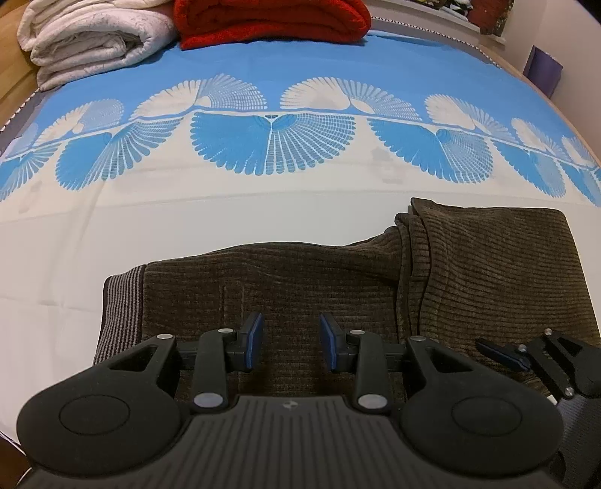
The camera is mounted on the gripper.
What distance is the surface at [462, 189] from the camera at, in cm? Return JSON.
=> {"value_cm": 38.6}
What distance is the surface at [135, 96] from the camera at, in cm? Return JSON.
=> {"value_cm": 49.9}
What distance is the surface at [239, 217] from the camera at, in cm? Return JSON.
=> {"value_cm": 33.4}
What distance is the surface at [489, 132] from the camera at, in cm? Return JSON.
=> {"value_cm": 49.8}
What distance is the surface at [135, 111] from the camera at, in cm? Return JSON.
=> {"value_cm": 46.2}
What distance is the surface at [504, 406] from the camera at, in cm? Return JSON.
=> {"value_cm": 4.8}
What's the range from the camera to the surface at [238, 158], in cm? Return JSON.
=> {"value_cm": 38.8}
